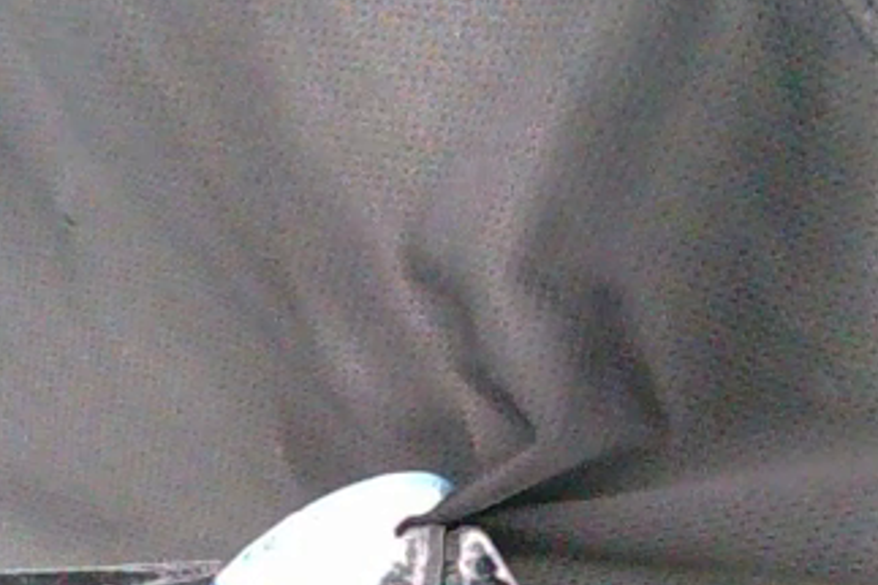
Operator: distance from camera to the garment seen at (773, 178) in cm?
Robot: 12.6 cm
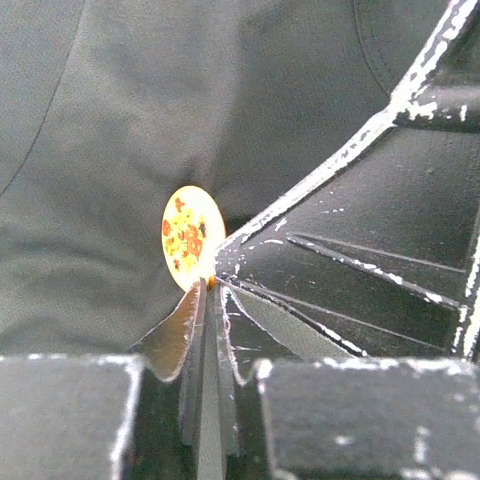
Operator: distance from camera to the garment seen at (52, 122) in cm?
Robot: 16.7 cm
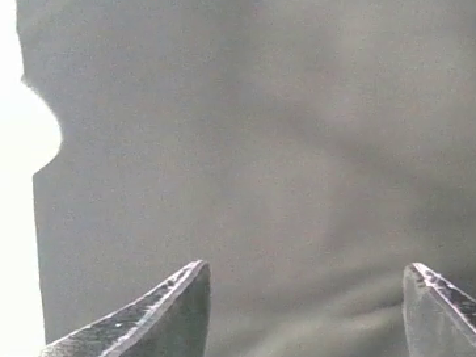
Operator: distance from camera to the garment seen at (314, 93) in cm?
Robot: 26.6 cm
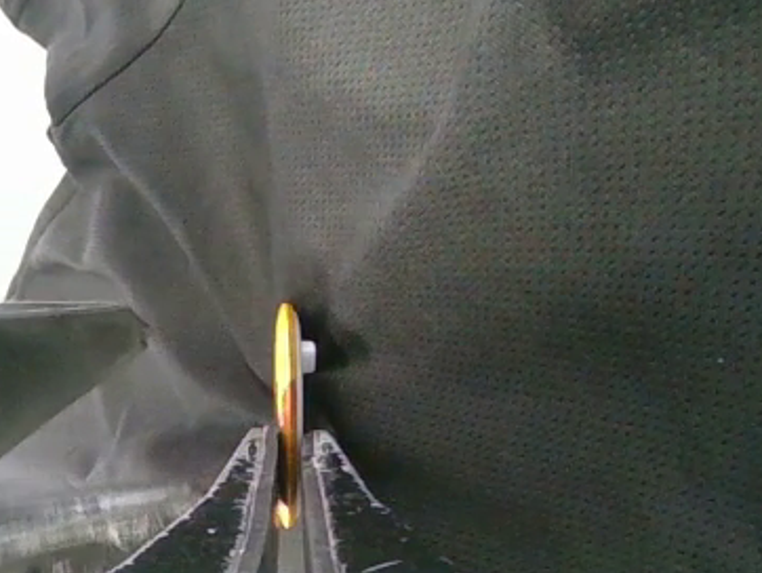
Operator: distance from camera to the garment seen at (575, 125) in cm?
Robot: 10.6 cm
